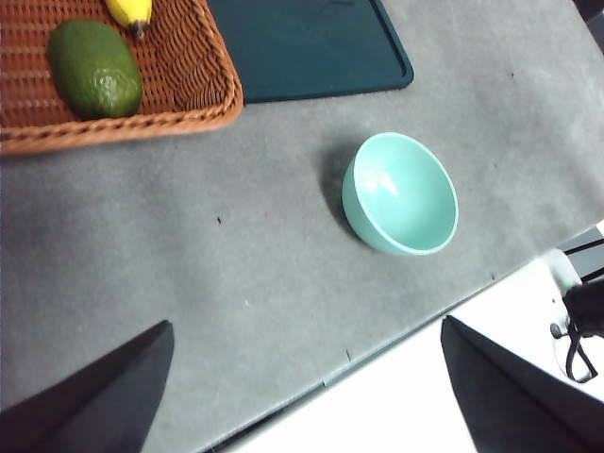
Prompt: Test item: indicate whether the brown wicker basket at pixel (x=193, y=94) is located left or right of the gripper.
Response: left

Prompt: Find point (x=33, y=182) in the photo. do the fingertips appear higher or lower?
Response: lower

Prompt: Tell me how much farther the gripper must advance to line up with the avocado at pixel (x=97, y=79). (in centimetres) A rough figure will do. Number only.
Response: 19

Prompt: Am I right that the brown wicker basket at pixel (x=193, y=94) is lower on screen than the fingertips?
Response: no

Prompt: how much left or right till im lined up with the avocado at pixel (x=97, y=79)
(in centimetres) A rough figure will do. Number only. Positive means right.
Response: -14

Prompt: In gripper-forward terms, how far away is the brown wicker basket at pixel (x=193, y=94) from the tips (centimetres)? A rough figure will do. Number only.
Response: 26

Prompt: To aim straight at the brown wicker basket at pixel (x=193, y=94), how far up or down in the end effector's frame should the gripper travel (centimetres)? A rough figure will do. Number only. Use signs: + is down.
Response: -5

